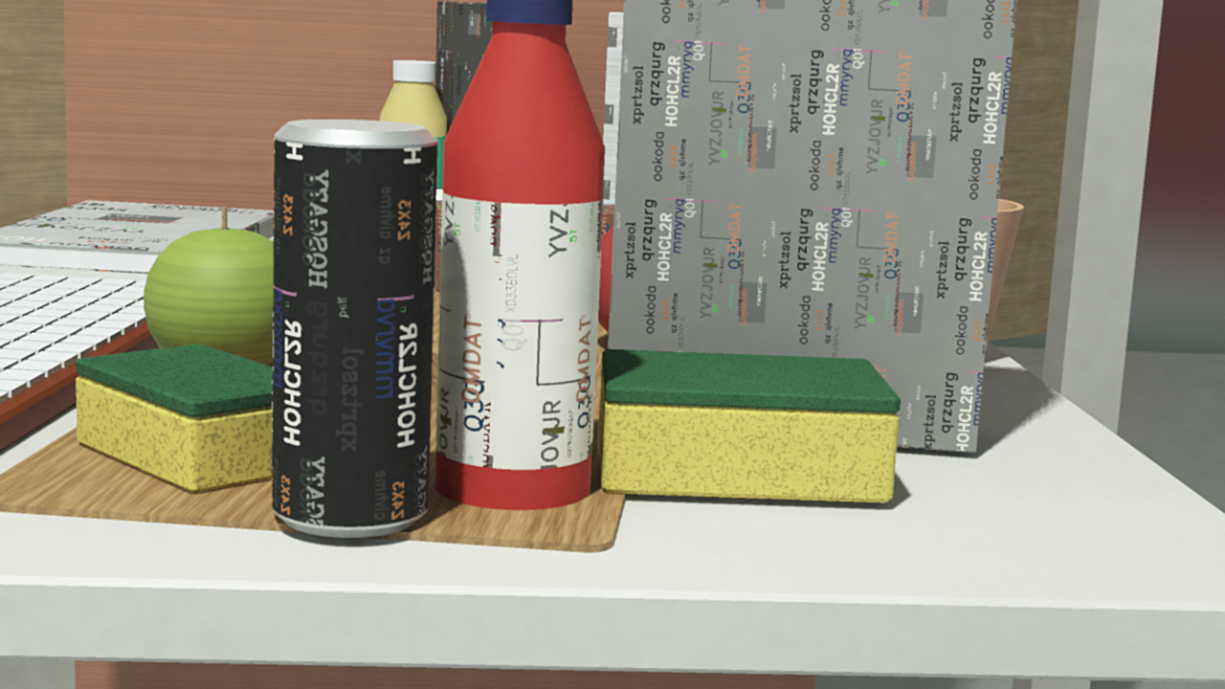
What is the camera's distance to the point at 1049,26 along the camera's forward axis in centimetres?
560.3

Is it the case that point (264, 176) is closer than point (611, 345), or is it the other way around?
point (611, 345)

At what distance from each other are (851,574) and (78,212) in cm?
80.7

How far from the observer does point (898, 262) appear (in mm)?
709

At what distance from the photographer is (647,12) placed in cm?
70.2

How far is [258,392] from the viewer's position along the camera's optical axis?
0.625 meters

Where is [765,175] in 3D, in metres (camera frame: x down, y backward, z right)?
(-0.069, -0.709, 0.062)

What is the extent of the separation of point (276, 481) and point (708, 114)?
9.54 inches

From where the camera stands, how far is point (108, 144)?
4.553ft

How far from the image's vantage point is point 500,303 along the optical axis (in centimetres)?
59.8

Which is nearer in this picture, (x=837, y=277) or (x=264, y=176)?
(x=837, y=277)

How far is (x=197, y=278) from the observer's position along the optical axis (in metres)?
0.765

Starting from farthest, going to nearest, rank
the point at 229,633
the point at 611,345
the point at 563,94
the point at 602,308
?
the point at 602,308
the point at 611,345
the point at 563,94
the point at 229,633

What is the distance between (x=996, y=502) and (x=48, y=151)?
130.91 inches

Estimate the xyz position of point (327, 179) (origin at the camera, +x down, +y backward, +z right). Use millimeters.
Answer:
(-52, -546, -90)

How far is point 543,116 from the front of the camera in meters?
0.591

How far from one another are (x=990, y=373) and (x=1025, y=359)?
4663mm
